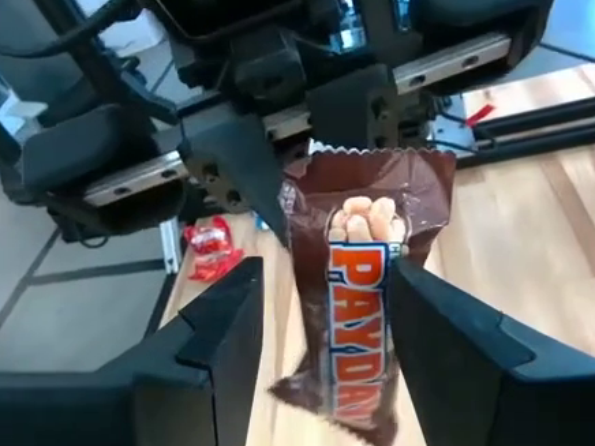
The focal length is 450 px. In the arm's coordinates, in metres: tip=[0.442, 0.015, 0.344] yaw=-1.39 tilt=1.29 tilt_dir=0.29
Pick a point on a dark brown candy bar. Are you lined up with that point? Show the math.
Dark brown candy bar: pixel (365, 198)
Spot straight below the gripper: (343, 297)
Error right in the image ≈ 0.011 m
Error up in the image ≈ 0.016 m
Image right, in the arm's axes = (cos(yaw), sin(yaw)) = (cos(-1.39), sin(-1.39)) = (0.180, -0.984)
Image up, in the arm's axes = (-sin(yaw), cos(yaw)) = (0.984, 0.180)
Move = error right * image right + error up * image up = 0.011 * (0.180, -0.984) + 0.016 * (0.984, 0.180) = (0.018, -0.008) m
New position = tip + move = (0.442, 0.015) + (0.018, -0.008) = (0.460, 0.007) m
Distance to move = sqrt(0.018^2 + (-0.008)^2) = 0.01970 m
Lined up (within 0.02 m)? 0.01970 < 0.02, so yes
